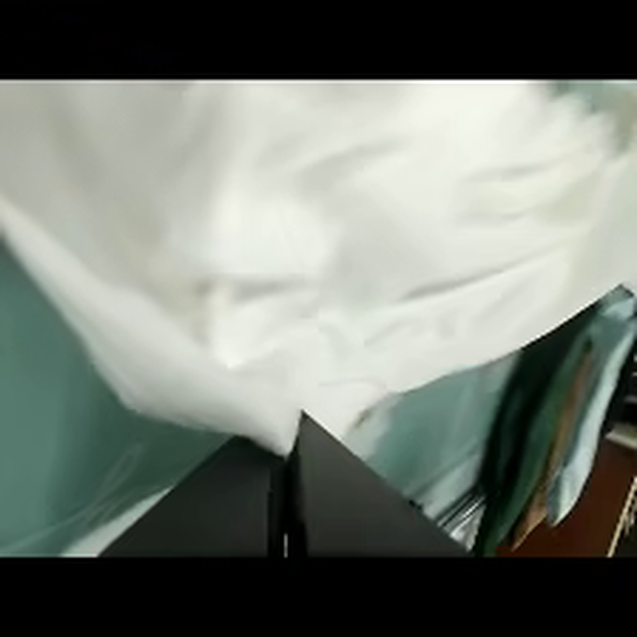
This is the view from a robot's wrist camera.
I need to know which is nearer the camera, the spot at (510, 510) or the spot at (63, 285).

the spot at (63, 285)

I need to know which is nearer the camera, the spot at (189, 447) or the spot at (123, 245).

the spot at (123, 245)

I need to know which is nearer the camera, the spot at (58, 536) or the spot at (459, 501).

the spot at (58, 536)

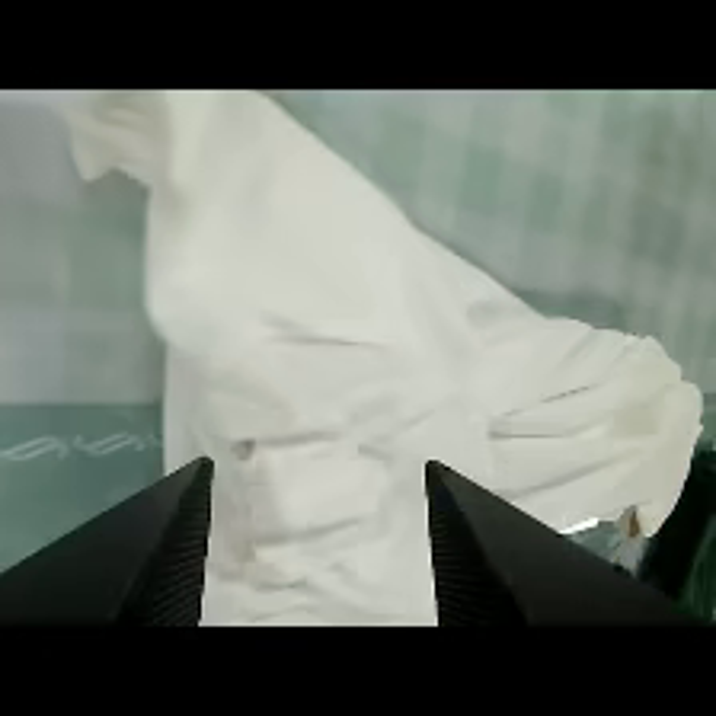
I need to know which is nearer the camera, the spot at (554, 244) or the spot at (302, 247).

the spot at (302, 247)

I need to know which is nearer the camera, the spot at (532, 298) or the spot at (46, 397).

the spot at (46, 397)

